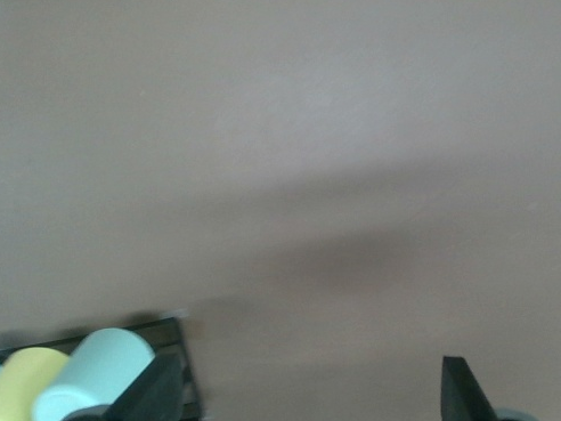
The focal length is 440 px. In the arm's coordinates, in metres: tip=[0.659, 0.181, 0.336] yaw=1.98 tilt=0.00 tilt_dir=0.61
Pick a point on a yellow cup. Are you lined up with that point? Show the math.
Yellow cup: at (6, 399)
Where the gripper would land: (332, 222)
Gap right in the picture ≈ -0.280 m
Gap up in the picture ≈ -0.127 m
Picture right, in the arm's axes = (cos(yaw), sin(yaw)) = (cos(1.98), sin(1.98)) = (-0.398, 0.917)
Picture up, in the arm's axes = (-sin(yaw), cos(yaw)) = (-0.917, -0.398)
Move = gap right × picture right + gap up × picture up = -0.280 × (-0.398, 0.917) + (-0.127) × (-0.917, -0.398) = (0.228, -0.206) m
Goal = tip + move = (0.659, 0.181) + (0.228, -0.206) = (0.887, -0.025) m
Length of the move = √(0.228² + (-0.206)²) = 0.307 m
Lined up (within 0.02 m)? 0.307 ≥ 0.02, so no
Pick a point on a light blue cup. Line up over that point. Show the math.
Light blue cup: at (112, 356)
Where the gripper would land: (332, 222)
Gap right in the picture ≈ -0.203 m
Gap up in the picture ≈ -0.105 m
Picture right, in the arm's axes = (cos(yaw), sin(yaw)) = (cos(1.98), sin(1.98)) = (-0.398, 0.917)
Picture up, in the arm's axes = (-sin(yaw), cos(yaw)) = (-0.917, -0.398)
Move = gap right × picture right + gap up × picture up = -0.203 × (-0.398, 0.917) + (-0.105) × (-0.917, -0.398) = (0.177, -0.144) m
Goal = tip + move = (0.659, 0.181) + (0.177, -0.144) = (0.836, 0.037) m
Length of the move = √(0.177² + (-0.144)²) = 0.228 m
Lined up before the move (within 0.02 m)? 0.228 ≥ 0.02, so no
